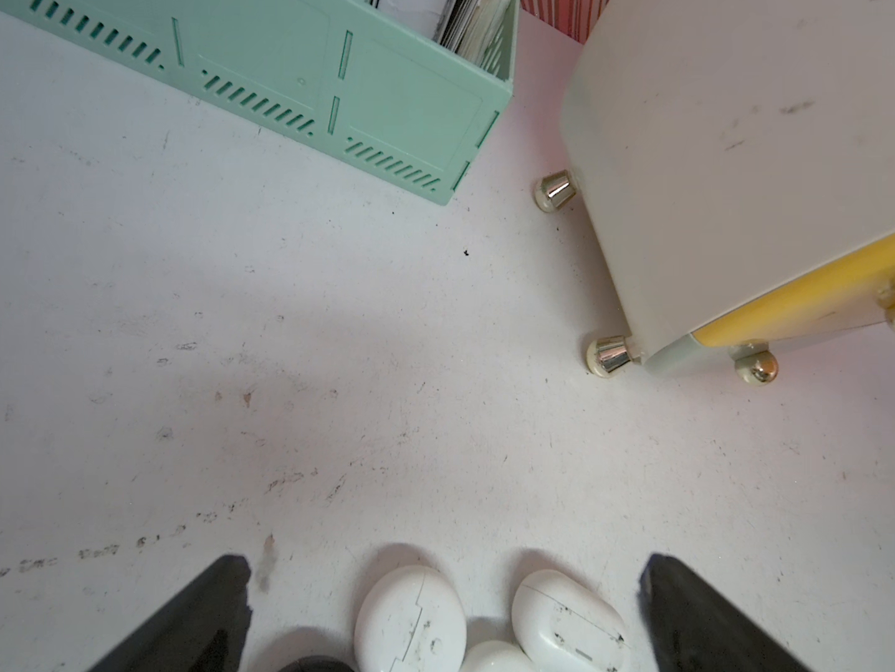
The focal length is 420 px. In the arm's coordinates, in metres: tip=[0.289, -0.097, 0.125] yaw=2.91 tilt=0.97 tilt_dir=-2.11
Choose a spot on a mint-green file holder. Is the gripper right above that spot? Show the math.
Mint-green file holder: at (362, 92)
Going straight down, the gripper lands at: (344, 566)
Error right in the image: about -0.023 m (as if seen from straight overhead; perspective puts the point's pixel right of the landing spot)
Error up in the image: about 0.212 m
Image right, in the arm's axes = (cos(yaw), sin(yaw)) = (cos(2.91), sin(2.91)) = (-0.973, 0.230)
Image up, in the arm's axes = (-sin(yaw), cos(yaw)) = (-0.230, -0.973)
Move = error right * image right + error up * image up = -0.023 * (-0.973, 0.230) + 0.212 * (-0.230, -0.973) = (-0.026, -0.212) m
New position = tip + move = (0.289, -0.097) + (-0.026, -0.212) = (0.263, -0.309) m
Length of the move = sqrt((-0.026)^2 + (-0.212)^2) = 0.214 m
Lined up (within 0.02 m)? 0.214 >= 0.02, so no
